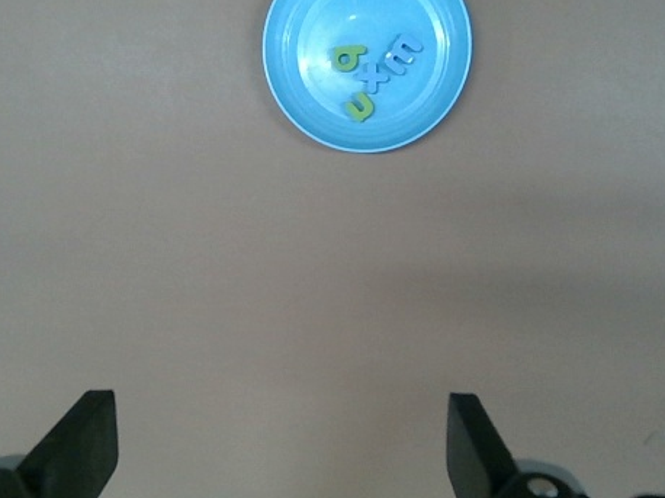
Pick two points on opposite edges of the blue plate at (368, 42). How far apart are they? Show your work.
Physical span: about 20.0 cm
Edges: (263, 45), (471, 45)
Apparent span = 471 - 263 = 208 px
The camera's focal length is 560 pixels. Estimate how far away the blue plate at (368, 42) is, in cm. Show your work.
Distance from the camera = focal length * physical span / apparent span = 560 * 20.0 / 208 = 53.8 cm
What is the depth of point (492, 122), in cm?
56.5
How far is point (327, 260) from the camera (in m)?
0.598
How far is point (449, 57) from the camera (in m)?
0.548
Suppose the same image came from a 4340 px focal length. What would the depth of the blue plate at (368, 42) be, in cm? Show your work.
Distance from the camera = focal length * physical span / apparent span = 4340 * 20.0 / 208 = 417.3 cm
